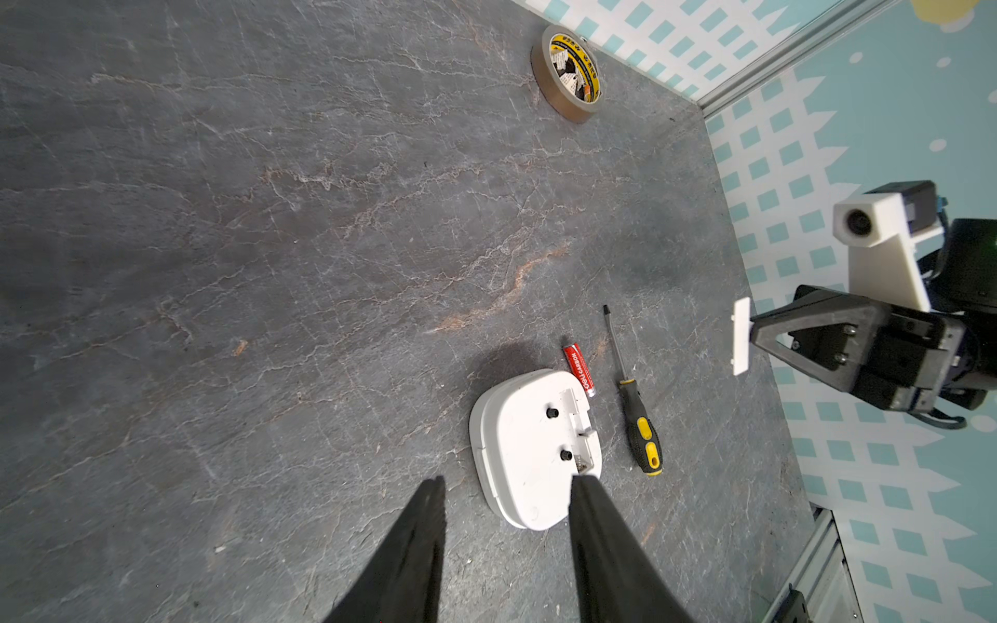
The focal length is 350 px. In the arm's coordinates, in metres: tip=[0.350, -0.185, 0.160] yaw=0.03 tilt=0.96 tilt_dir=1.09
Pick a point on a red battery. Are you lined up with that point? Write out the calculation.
Red battery: pixel (576, 362)
Going straight down, the gripper lands at: (365, 461)
Error right in the picture ≈ 0.172 m
Error up in the picture ≈ 0.070 m
Picture right, in the arm's axes = (cos(yaw), sin(yaw)) = (cos(0.03), sin(0.03)) = (1.000, 0.030)
Picture up, in the arm's axes = (-sin(yaw), cos(yaw)) = (-0.030, 1.000)
Move = error right · picture right + error up · picture up = 0.172 · (1.000, 0.030) + 0.070 · (-0.030, 1.000) = (0.170, 0.075) m
Goal = tip + move = (0.350, -0.185) + (0.170, 0.075) = (0.520, -0.110) m
Distance to move = √(0.170² + 0.075²) = 0.186 m
Lined up (within 0.02 m)? 0.186 ≥ 0.02, so no
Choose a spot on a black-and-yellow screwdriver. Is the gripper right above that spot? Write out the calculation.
Black-and-yellow screwdriver: pixel (642, 433)
Going straight down, the gripper lands at: (365, 461)
Error right in the picture ≈ 0.246 m
Error up in the picture ≈ 0.012 m
Picture right, in the arm's axes = (cos(yaw), sin(yaw)) = (cos(0.03), sin(0.03)) = (1.000, 0.030)
Picture up, in the arm's axes = (-sin(yaw), cos(yaw)) = (-0.030, 1.000)
Move = error right · picture right + error up · picture up = 0.246 · (1.000, 0.030) + 0.012 · (-0.030, 1.000) = (0.246, 0.019) m
Goal = tip + move = (0.350, -0.185) + (0.246, 0.019) = (0.596, -0.166) m
Distance to move = √(0.246² + 0.019²) = 0.247 m
Lined up (within 0.02 m)? 0.247 ≥ 0.02, so no
